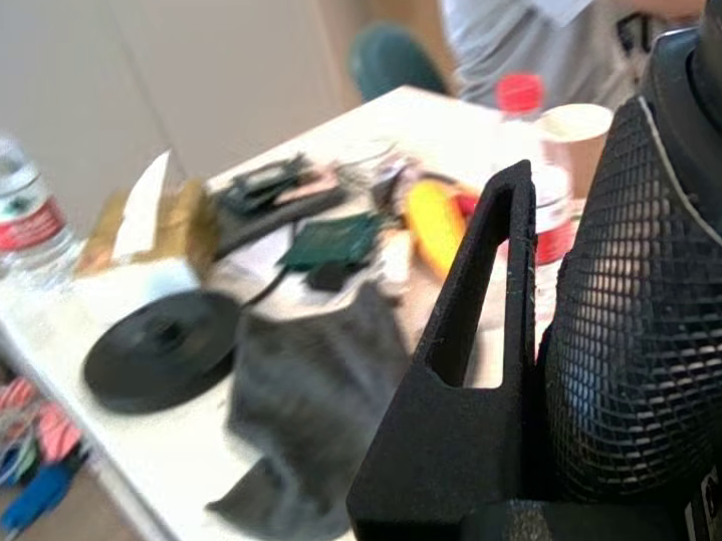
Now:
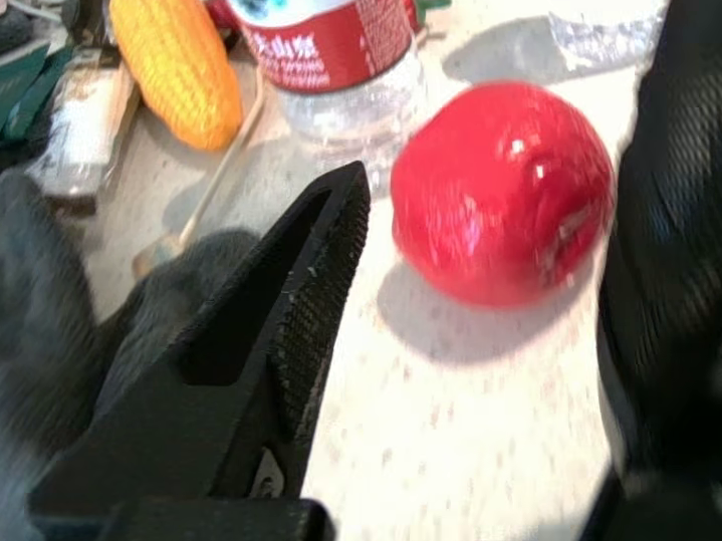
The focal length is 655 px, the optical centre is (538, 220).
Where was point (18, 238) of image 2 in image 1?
[367, 312]
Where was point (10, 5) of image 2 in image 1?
[342, 182]
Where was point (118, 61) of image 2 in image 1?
[407, 226]
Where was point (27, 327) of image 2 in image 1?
[384, 352]
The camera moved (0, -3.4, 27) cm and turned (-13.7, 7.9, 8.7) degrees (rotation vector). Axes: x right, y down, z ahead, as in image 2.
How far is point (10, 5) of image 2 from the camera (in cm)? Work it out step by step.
Match in image 1: (342, 182)
Lens distortion: too large to triangulate
Depth by eye: about 43.4 cm
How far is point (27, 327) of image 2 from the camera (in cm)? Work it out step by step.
Match in image 1: (384, 352)
Lens distortion: small
Corrected for the turn = (384, 352) rotated by (13.7, -7.9, -8.7) degrees = (300, 225)
Parallax in x = 300 - 27 = 273 px
Pixels from centre = 300 - 538 = -238 px
Depth = (focal length * move right - pixels from centre * move ahead) / parallax = (655 * 0 - (-238) * 27) / 273 = (0 - (-6426)) / 273 = 6426 / 273 = 23.5 cm
